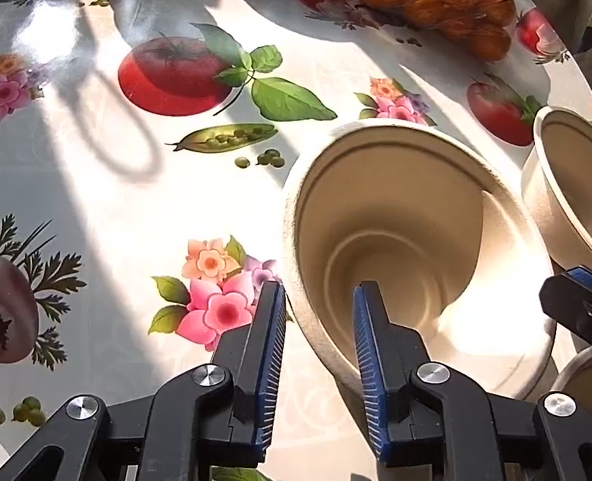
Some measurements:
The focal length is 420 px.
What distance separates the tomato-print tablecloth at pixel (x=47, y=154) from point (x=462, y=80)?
30.0 centimetres

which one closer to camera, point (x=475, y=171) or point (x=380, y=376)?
Point (x=380, y=376)

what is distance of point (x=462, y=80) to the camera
30.0 centimetres

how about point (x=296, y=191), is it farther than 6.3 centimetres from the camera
Yes

